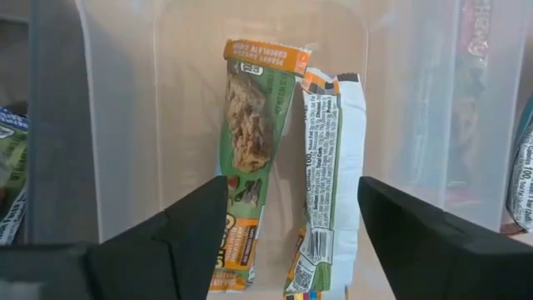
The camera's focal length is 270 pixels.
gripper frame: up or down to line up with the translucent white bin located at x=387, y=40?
Up.
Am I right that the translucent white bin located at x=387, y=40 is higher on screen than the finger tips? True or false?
True.
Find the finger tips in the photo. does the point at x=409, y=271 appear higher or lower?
Lower.
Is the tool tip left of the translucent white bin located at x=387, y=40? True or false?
True.
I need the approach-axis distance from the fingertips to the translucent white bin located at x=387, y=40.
Roughly 7.4 centimeters.
